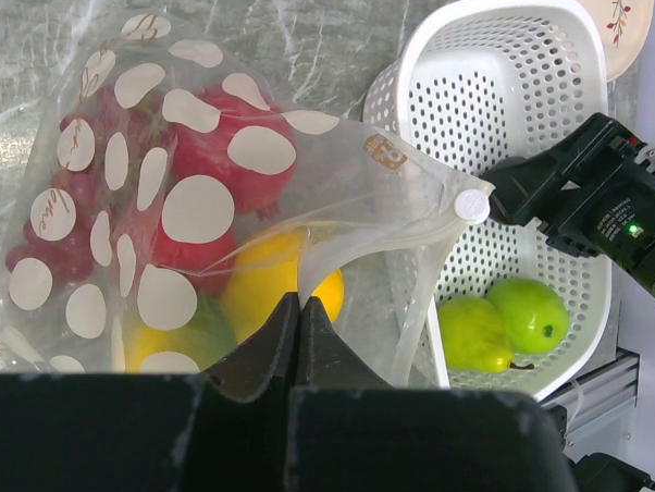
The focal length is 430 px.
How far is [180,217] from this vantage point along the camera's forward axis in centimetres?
17.6

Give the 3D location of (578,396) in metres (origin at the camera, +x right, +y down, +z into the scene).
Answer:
(0.359, 0.216, 0.605)

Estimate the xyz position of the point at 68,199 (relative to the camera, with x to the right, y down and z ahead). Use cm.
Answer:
(-13.8, -2.5, 22.3)

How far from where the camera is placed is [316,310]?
4.90 inches

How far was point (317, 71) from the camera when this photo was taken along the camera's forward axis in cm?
34.8

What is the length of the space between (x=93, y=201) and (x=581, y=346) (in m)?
0.47

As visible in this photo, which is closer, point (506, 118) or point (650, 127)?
point (506, 118)

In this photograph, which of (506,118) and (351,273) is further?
(506,118)

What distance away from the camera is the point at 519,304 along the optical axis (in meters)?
0.42

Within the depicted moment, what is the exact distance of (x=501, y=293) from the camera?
43.8cm

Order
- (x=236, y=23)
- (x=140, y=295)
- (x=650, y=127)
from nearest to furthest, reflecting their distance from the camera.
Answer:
(x=140, y=295) → (x=236, y=23) → (x=650, y=127)

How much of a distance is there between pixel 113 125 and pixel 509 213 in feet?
0.99

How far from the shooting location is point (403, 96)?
286mm

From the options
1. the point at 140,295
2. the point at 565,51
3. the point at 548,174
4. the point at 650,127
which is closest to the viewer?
the point at 140,295

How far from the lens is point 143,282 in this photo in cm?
17.4

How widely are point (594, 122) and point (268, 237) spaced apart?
272mm

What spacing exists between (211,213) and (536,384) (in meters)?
0.39

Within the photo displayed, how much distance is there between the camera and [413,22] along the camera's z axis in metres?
0.39

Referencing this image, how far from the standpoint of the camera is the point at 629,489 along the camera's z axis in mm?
428

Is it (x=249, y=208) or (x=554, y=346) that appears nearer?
(x=249, y=208)

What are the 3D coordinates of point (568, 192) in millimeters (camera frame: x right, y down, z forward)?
(189, -42, 334)

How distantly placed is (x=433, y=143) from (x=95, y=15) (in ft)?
0.95

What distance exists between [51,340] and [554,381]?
1.414 feet
